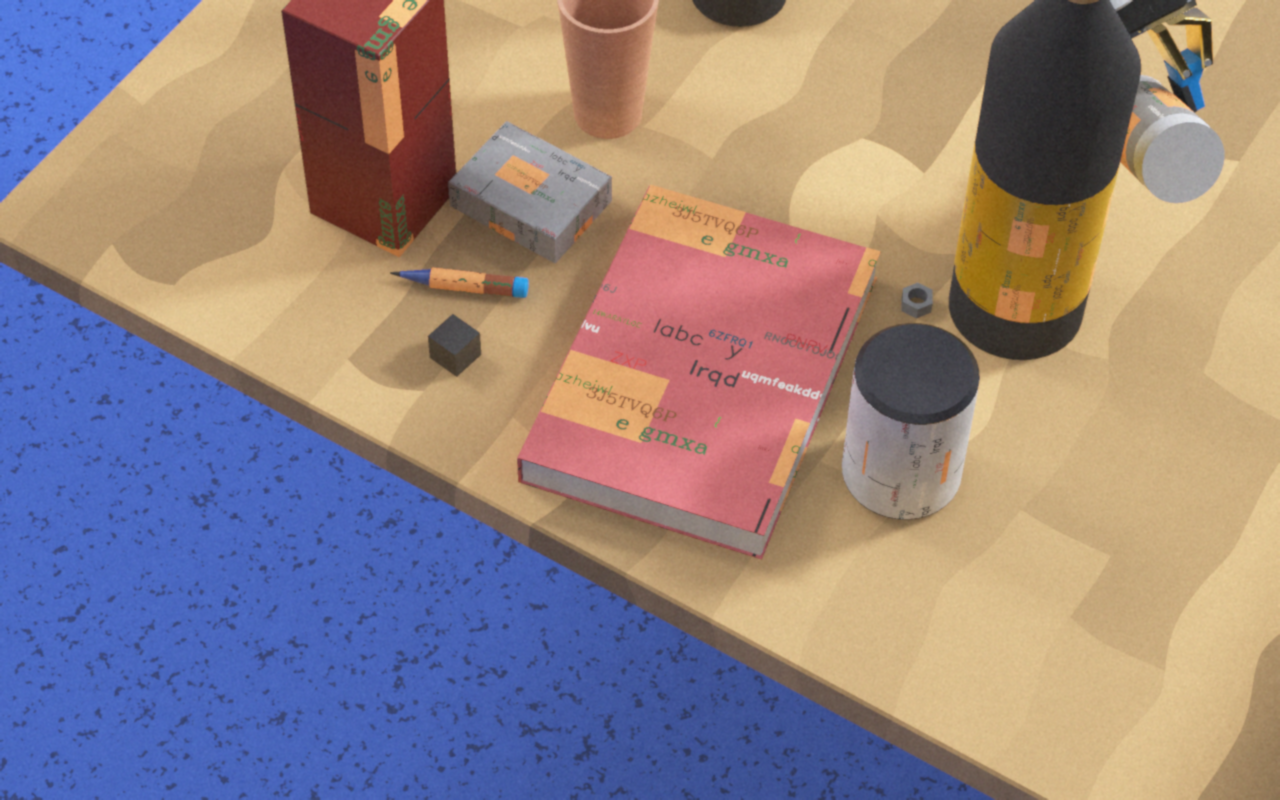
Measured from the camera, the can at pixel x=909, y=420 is 1.55 m away.
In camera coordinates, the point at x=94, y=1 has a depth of 2.79 m.
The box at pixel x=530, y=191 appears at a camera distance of 1.75 m.
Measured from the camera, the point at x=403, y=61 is 1.63 m away.
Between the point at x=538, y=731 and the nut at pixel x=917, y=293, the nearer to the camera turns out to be the nut at pixel x=917, y=293.
